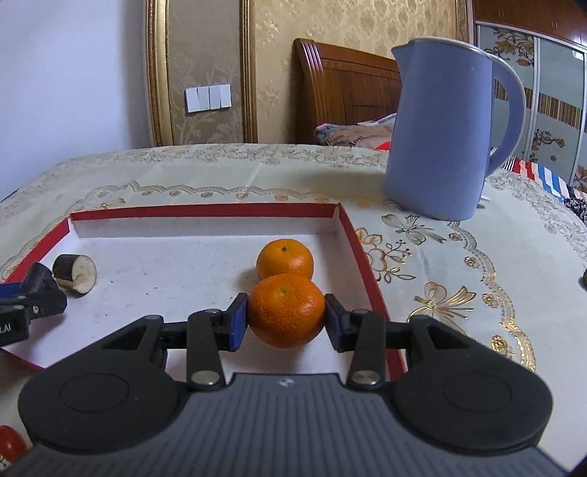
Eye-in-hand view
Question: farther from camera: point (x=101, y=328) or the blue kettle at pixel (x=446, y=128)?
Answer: The blue kettle at pixel (x=446, y=128) is farther.

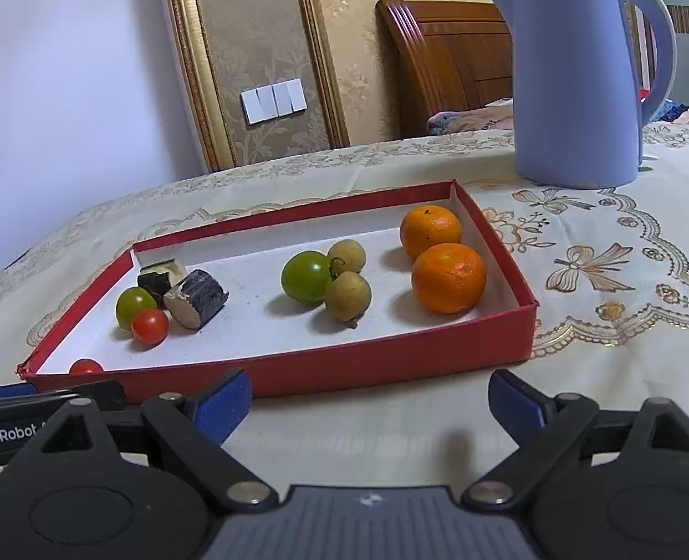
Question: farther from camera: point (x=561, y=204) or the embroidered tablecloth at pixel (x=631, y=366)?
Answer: Point (x=561, y=204) is farther.

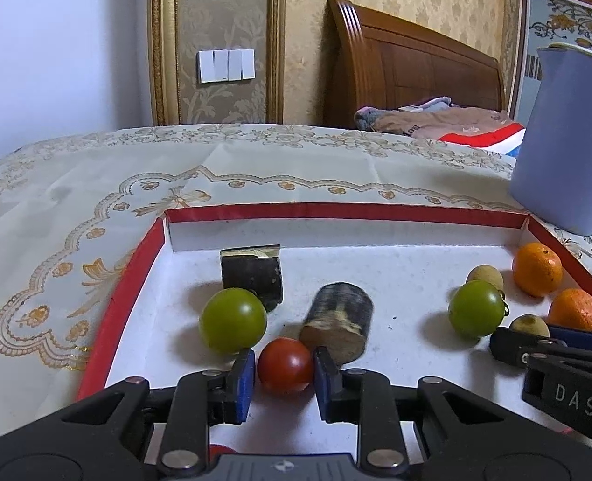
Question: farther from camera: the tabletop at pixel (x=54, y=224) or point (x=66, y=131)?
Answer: Point (x=66, y=131) is farther.

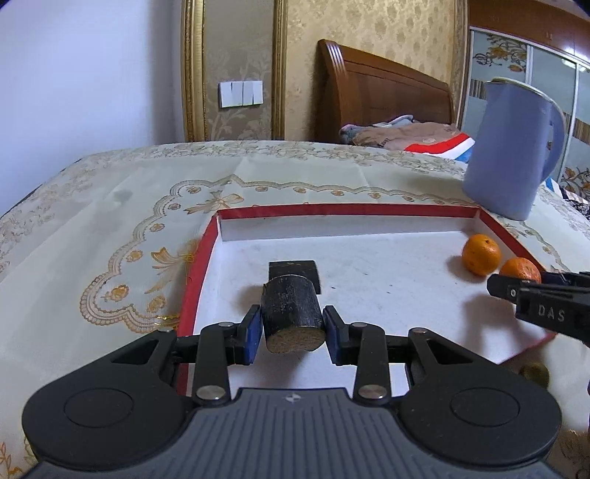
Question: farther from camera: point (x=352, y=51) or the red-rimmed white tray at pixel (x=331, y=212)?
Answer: Point (x=352, y=51) is farther.

